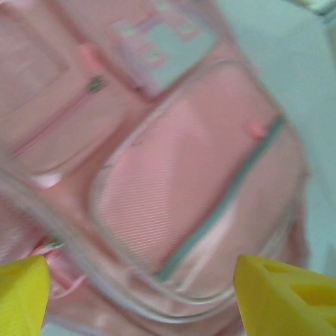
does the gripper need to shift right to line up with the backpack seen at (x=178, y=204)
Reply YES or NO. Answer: YES
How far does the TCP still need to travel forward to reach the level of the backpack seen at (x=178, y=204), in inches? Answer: 4.8
